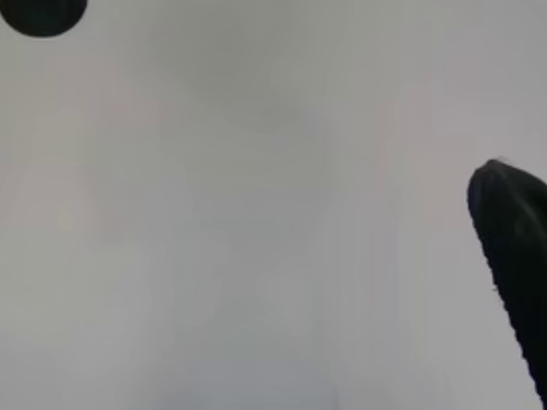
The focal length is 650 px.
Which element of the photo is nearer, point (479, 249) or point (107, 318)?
point (107, 318)

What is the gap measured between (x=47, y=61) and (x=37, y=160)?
0.066 m

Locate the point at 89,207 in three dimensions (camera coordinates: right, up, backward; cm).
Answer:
(-11.0, -0.1, -38.0)

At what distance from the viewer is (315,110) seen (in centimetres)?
43.2

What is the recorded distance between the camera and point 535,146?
1.519 ft

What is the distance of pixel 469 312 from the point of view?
0.420 metres

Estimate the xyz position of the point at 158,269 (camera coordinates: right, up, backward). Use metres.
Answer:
(-0.068, -0.038, -0.380)

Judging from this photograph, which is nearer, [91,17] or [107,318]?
[107,318]

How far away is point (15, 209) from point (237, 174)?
0.136m

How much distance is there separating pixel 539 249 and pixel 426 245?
323 millimetres

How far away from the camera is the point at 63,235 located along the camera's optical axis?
0.371 meters

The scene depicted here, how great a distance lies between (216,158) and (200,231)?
0.048m

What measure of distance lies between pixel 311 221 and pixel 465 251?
99 millimetres

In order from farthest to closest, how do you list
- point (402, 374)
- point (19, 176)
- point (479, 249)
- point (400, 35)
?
point (400, 35), point (479, 249), point (402, 374), point (19, 176)

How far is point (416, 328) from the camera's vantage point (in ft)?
1.342

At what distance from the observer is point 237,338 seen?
38.1cm

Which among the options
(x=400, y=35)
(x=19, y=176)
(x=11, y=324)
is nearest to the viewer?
(x=11, y=324)

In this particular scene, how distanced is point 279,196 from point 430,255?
101 mm

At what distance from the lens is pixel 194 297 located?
38.1 centimetres

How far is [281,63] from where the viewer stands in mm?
435

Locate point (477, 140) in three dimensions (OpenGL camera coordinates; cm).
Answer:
(13.2, 4.3, -45.4)

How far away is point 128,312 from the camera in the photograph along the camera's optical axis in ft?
1.212

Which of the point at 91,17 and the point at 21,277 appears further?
the point at 91,17
